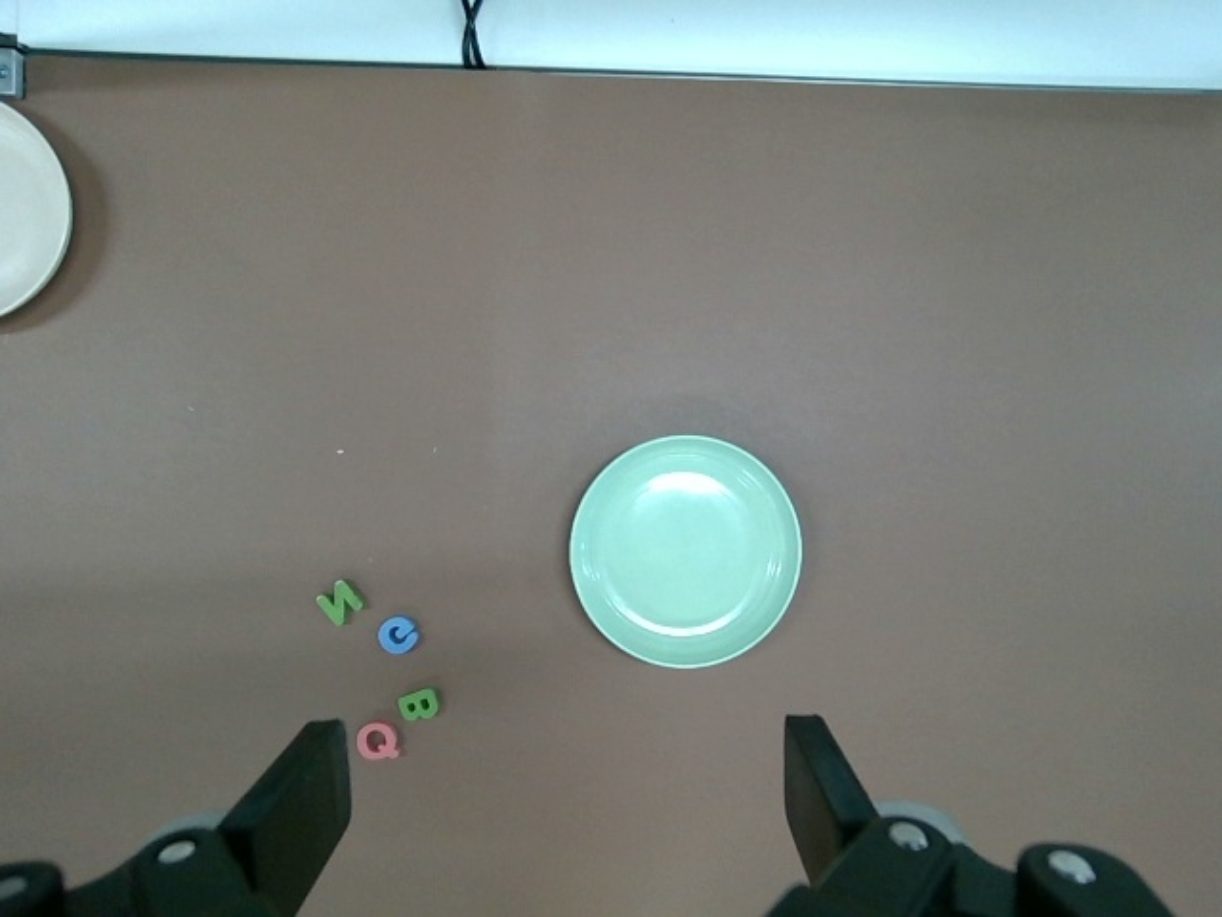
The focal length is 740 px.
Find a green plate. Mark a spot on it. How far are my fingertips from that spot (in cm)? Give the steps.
Where the fingertips would meet: pixel (566, 730), depth ≈ 16.4 cm
Green plate: pixel (684, 551), depth ≈ 64.9 cm
Ahead = object depth - fingertip depth = 64.9 - 16.4 = 48.5 cm
Right of the fingertips ≈ 7.1 cm
Down from the fingertips ≈ 1.9 cm
Straight-line distance = sqrt(ahead^2 + right^2 + down^2) = sqrt(48.5^2 + 7.1^2 + 1.9^2) = 49.1 cm
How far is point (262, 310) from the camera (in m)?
0.64
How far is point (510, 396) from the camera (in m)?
0.65
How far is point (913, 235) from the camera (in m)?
0.66
